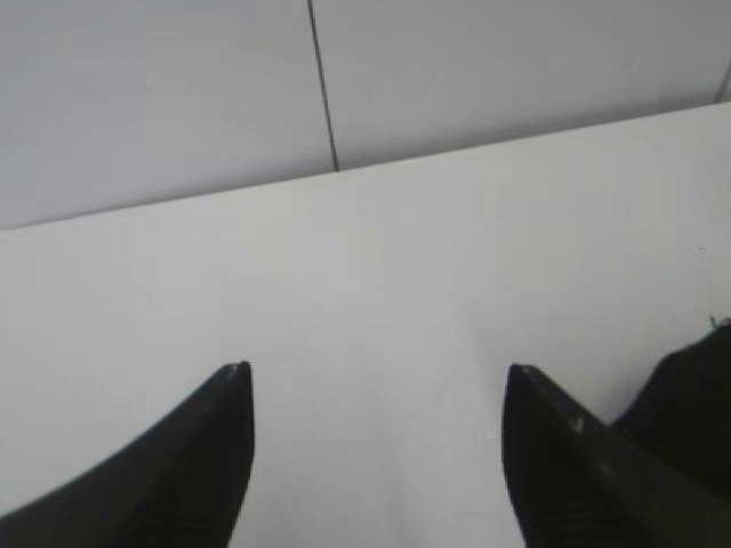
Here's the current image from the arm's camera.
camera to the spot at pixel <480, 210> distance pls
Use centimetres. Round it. 41 centimetres
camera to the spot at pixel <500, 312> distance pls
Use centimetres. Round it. 35 centimetres
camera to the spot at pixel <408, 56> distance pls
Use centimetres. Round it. 45 centimetres
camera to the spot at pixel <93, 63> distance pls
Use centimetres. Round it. 39 centimetres
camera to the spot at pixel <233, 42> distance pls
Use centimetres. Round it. 41 centimetres
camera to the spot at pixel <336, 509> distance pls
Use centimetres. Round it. 28 centimetres
